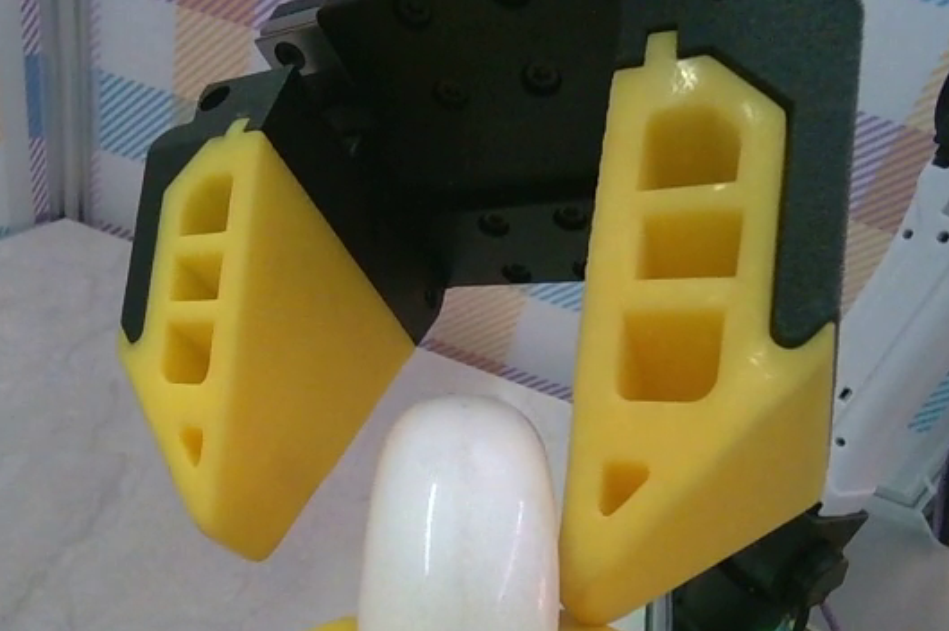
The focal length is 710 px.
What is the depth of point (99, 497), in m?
0.471
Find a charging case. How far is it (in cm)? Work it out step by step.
Location: (456, 592)
Edges: (359, 610), (558, 610)
Apparent size = 558 - 359 = 199 px
True size ≈ 1.9 cm
Distance = focal length * true size / apparent size = 710 * 1.9 / 199 = 6.8 cm
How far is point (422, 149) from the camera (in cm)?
13.2
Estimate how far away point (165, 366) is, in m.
0.107
